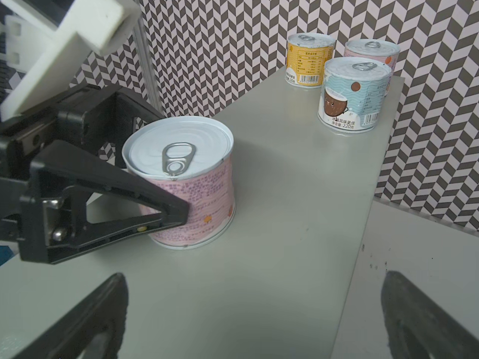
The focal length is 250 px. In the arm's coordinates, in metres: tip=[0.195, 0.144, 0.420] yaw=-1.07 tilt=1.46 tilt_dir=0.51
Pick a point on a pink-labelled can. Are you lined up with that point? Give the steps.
Pink-labelled can: at (195, 197)
Spot straight below the gripper: (248, 358)
Error right in the picture ≈ -0.031 m
Error up in the picture ≈ 0.066 m
Picture right, in the arm's axes = (cos(yaw), sin(yaw)) = (cos(-1.07), sin(-1.07)) = (0.480, -0.877)
Picture up, in the arm's axes = (-sin(yaw), cos(yaw)) = (0.877, 0.480)
Move = error right · picture right + error up · picture up = -0.031 · (0.480, -0.877) + 0.066 · (0.877, 0.480) = (0.043, 0.059) m
Target = tip + move = (0.195, 0.144) + (0.043, 0.059) = (0.238, 0.203) m
Length of the move = √(0.043² + 0.059²) = 0.073 m
Lined up (within 0.02 m)? 0.073 ≥ 0.02, so no
